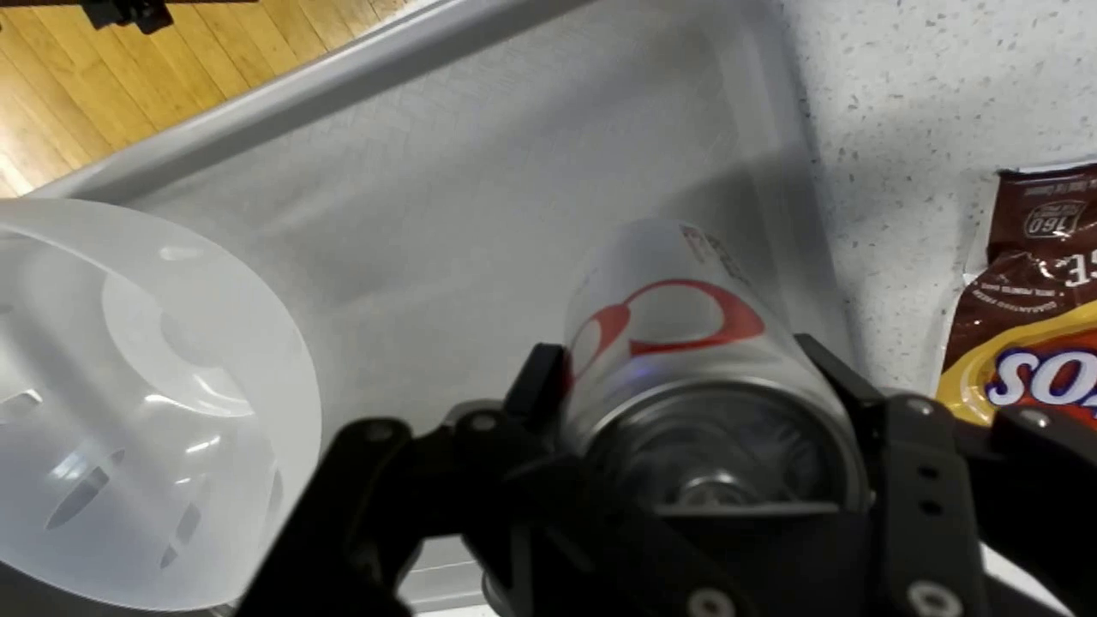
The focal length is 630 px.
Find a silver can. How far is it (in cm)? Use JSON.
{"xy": [668, 316], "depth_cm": 14.0}
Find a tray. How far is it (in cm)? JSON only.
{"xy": [481, 180], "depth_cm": 26.8}
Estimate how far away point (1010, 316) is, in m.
0.24
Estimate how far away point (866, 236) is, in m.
0.26
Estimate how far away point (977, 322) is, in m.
0.25
